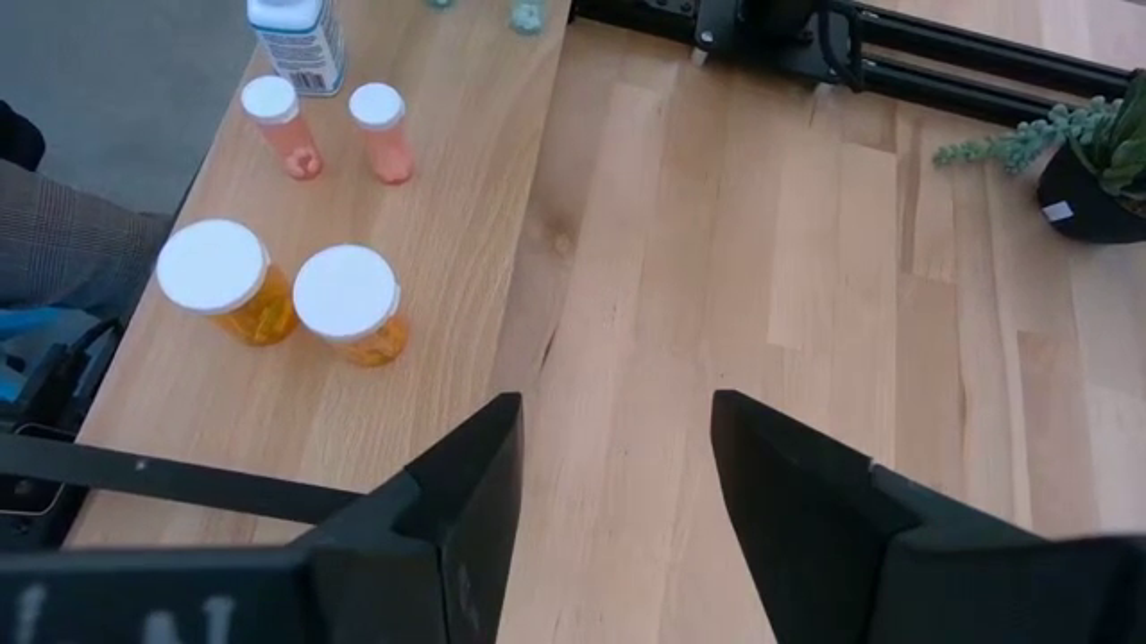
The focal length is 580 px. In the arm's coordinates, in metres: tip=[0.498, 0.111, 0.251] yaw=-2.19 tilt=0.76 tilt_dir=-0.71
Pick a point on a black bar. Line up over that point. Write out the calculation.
Black bar: pixel (85, 466)
Where the gripper would land: (556, 513)
Gap right in the image ≈ -0.145 m
Gap up in the image ≈ -0.003 m
Image right, in the arm's axes = (cos(yaw), sin(yaw)) = (cos(-2.19), sin(-2.19)) = (-0.580, -0.814)
Image up, in the arm's axes = (-sin(yaw), cos(yaw)) = (0.814, -0.580)
Move = gap right * image right + gap up * image up = -0.145 * (-0.580, -0.814) + (-0.003) * (0.814, -0.580) = (0.082, 0.120) m
New position = tip + move = (0.498, 0.111) + (0.082, 0.120) = (0.580, 0.231) m
Distance to move = sqrt(0.082^2 + 0.120^2) = 0.145 m
Lined up before the move (within 0.02 m)? 0.145 >= 0.02, so no
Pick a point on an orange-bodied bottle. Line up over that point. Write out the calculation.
Orange-bodied bottle: pixel (269, 99)
Where the gripper would land: (556, 513)
Gap right in the image ≈ -0.158 m
Gap up in the image ≈ 0.191 m
Image right, in the arm's axes = (cos(yaw), sin(yaw)) = (cos(-2.19), sin(-2.19)) = (-0.580, -0.814)
Image up, in the arm's axes = (-sin(yaw), cos(yaw)) = (0.814, -0.580)
Move = gap right * image right + gap up * image up = -0.158 * (-0.580, -0.814) + 0.191 * (0.814, -0.580) = (0.247, 0.018) m
New position = tip + move = (0.498, 0.111) + (0.247, 0.018) = (0.745, 0.129) m
Distance to move = sqrt(0.247^2 + 0.018^2) = 0.248 m
Lined up before the move (within 0.02 m)? 0.248 >= 0.02, so no
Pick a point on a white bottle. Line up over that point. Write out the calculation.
White bottle: pixel (308, 45)
Where the gripper would land: (556, 513)
Gap right in the image ≈ -0.152 m
Gap up in the image ≈ 0.242 m
Image right, in the arm's axes = (cos(yaw), sin(yaw)) = (cos(-2.19), sin(-2.19)) = (-0.580, -0.814)
Image up, in the arm's axes = (-sin(yaw), cos(yaw)) = (0.814, -0.580)
Move = gap right * image right + gap up * image up = -0.152 * (-0.580, -0.814) + 0.242 * (0.814, -0.580) = (0.285, -0.017) m
New position = tip + move = (0.498, 0.111) + (0.285, -0.017) = (0.783, 0.094) m
Distance to move = sqrt(0.285^2 + (-0.017)^2) = 0.286 m
Lined up before the move (within 0.02 m)? 0.286 >= 0.02, so no
